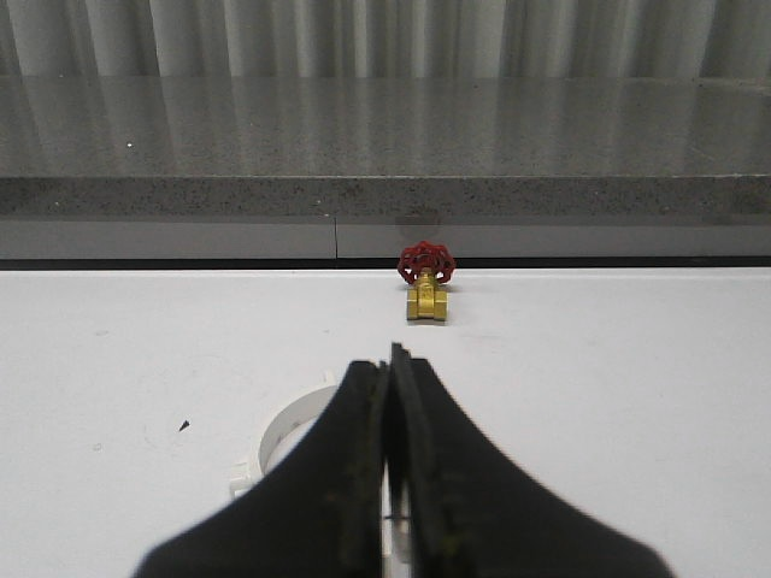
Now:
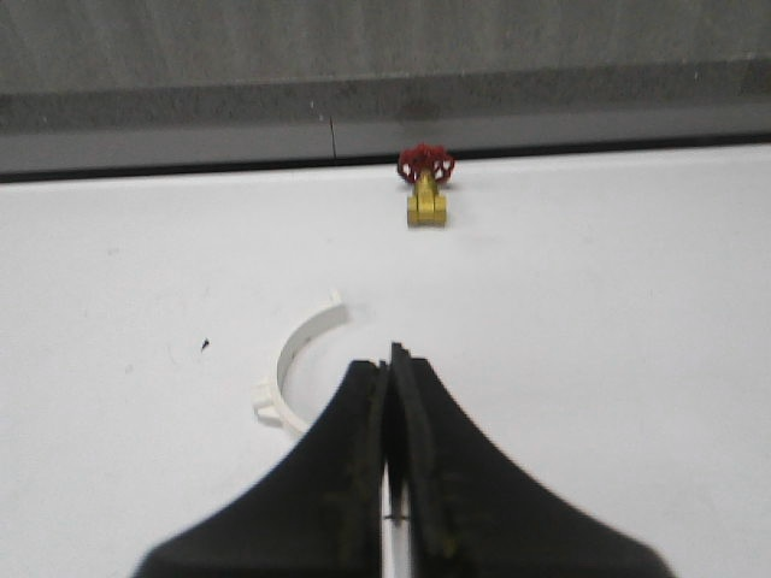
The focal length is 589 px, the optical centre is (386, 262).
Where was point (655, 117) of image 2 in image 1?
[651, 232]
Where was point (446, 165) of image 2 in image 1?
[447, 264]
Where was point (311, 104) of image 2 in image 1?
[318, 201]
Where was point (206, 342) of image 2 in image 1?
[186, 423]
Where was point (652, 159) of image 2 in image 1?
[650, 272]
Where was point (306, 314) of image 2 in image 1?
[297, 394]
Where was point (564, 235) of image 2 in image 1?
[567, 334]
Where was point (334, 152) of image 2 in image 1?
[336, 253]
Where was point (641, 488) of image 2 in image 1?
out of view
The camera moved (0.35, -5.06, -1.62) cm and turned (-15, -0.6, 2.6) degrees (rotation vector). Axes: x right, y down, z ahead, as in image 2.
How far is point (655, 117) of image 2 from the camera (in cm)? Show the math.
Same point in image 1: (651, 232)
Lens distortion: small
Without the rotation = (651, 232) rotated by (15, 0.6, -2.6) degrees = (667, 58)
Shift in y = 58 − 117 = -59 px
Pixels from centre = 58 − 262 = -204 px
Depth = (focal length × move down − pixels from centre × move ahead) ÷ shift = (589 × (-5.06) − (-204) × (-1.62)) ÷ (-59) = (-2980.34 − 330.48) ÷ (-59) = -3310.82 ÷ (-59) = 56.1 cm
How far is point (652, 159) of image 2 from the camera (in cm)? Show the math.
Same point in image 1: (650, 272)
Lens distortion: small
Without the rotation = (650, 272) rotated by (15, 0.6, -2.6) degrees = (663, 102)
Shift in y = 102 − 159 = -57 px
Pixels from centre = 102 − 262 = -160 px
Depth = (focal length × move down − pixels from centre × move ahead) ÷ shift = (589 × (-5.06) − (-160) × (-1.62)) ÷ (-57) = (-2980.34 − 259.2) ÷ (-57) = -3239.54 ÷ (-57) = 56.8 cm
